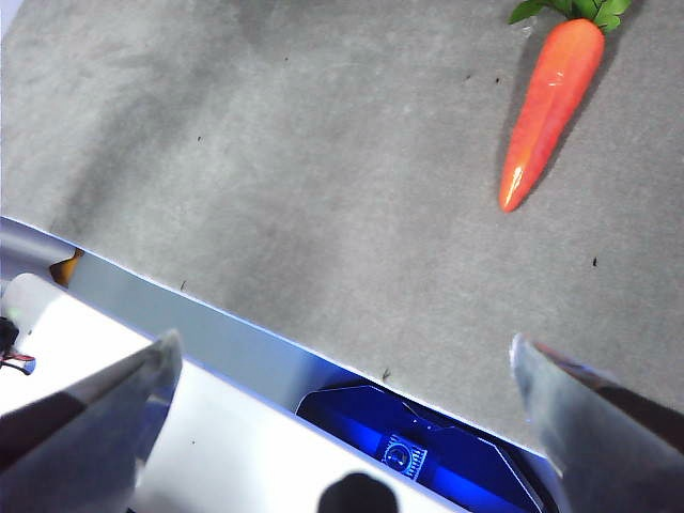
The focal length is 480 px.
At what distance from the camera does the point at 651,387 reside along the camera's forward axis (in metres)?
0.288

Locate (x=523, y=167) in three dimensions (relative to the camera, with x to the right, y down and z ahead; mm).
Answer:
(119, -61, 335)

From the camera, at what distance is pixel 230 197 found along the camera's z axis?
46.3 cm

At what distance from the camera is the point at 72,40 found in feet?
2.145

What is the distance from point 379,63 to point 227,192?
0.187 meters

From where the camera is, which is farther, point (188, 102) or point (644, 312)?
point (188, 102)

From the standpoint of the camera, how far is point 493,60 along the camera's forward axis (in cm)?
39.2

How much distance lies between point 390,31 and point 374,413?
0.792 metres

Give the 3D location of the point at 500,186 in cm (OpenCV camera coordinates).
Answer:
(10.8, -4.9, 34.8)

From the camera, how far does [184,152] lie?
1.655 feet

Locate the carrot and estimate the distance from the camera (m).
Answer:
[554,107], 0.331 m

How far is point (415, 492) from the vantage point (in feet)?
1.060

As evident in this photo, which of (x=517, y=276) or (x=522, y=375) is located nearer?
(x=522, y=375)

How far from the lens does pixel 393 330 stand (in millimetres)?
362

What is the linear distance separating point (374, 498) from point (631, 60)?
35.7 centimetres

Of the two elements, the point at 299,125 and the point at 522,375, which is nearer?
the point at 522,375

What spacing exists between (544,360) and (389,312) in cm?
25.2

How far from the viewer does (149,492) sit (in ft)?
1.317
